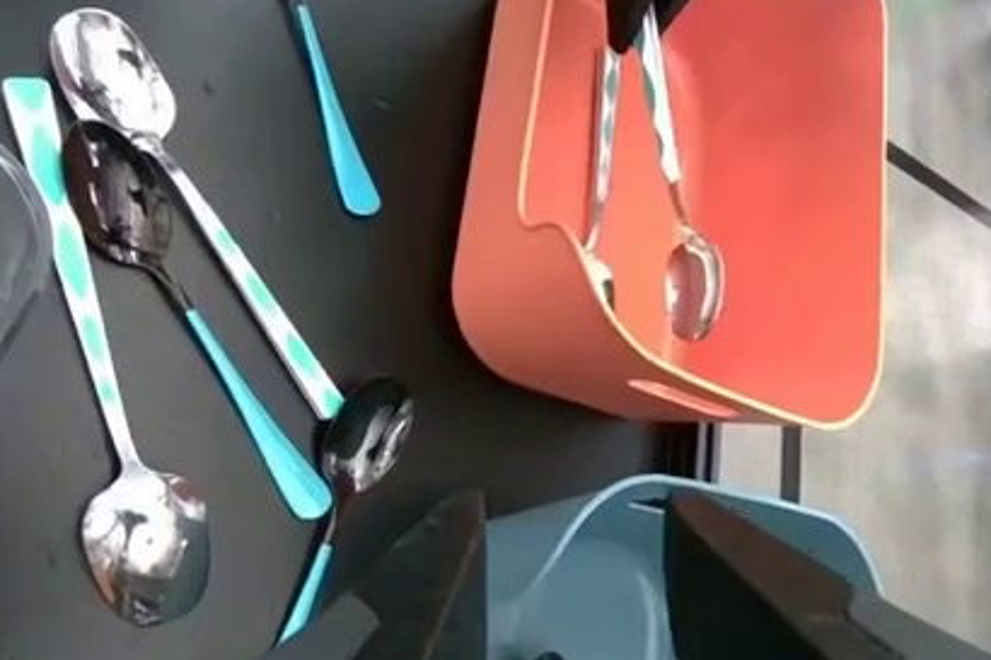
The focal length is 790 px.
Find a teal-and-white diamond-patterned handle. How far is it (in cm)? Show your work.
Position in the image: (27, 93)
Endpoints: (23, 77), (118, 457)
Size in pixels = √((118 − 23)² + (457 − 77)²) = 392 px
Actual size ≈ 14.2 cm
Distance = focal length × actual size / size in pixels = 790 × 14.2 / 392 = 28.6 cm
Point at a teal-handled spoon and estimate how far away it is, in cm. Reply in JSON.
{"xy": [119, 201], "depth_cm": 28.8}
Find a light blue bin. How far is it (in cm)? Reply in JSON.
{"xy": [576, 617], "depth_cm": 39.2}
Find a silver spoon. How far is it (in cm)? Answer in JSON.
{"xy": [694, 274], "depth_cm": 45.6}
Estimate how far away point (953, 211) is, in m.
2.507
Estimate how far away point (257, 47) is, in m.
0.340
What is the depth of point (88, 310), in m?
0.285
